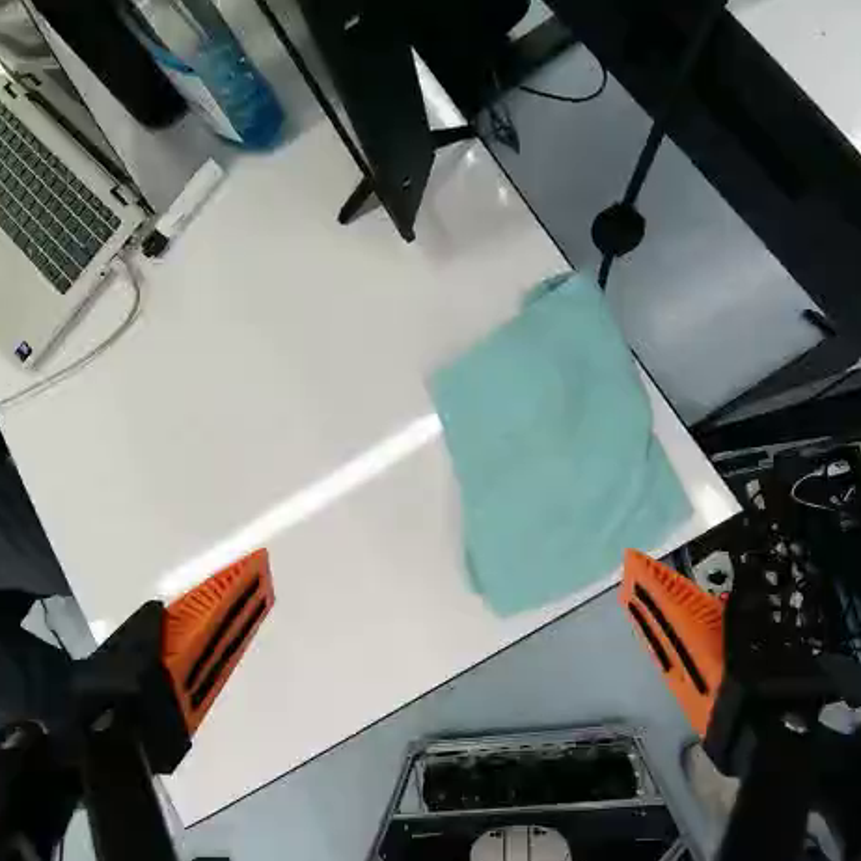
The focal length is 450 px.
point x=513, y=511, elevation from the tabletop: 2.8 cm
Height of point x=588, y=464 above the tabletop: 3.1 cm
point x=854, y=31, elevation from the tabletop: 16.7 cm
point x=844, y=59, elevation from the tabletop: 16.7 cm
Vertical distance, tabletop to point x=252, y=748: 0.0 cm
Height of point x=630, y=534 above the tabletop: 1.8 cm
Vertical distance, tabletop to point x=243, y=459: 0.0 cm
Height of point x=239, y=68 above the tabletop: 7.3 cm
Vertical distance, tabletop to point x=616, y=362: 2.4 cm
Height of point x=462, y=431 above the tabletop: 1.6 cm
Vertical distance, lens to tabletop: 40.0 cm
